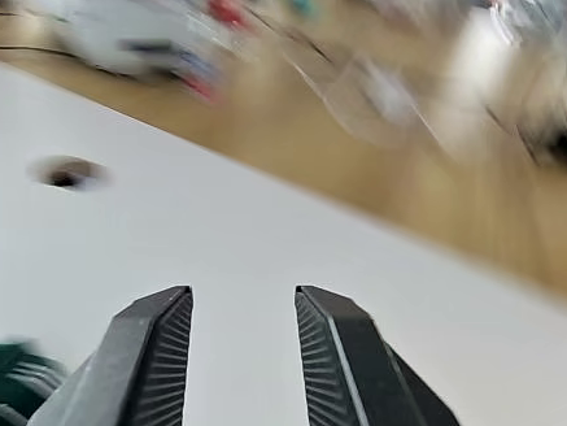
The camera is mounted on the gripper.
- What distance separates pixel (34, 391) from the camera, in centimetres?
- 16.4 cm.
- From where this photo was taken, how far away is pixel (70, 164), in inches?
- 13.6 in.
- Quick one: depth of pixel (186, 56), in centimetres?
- 54.1 cm.
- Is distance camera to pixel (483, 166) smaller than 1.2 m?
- Yes.
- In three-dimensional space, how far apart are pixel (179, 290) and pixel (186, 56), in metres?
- 0.512 m.
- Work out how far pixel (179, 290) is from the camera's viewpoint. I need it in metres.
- 0.089 m.
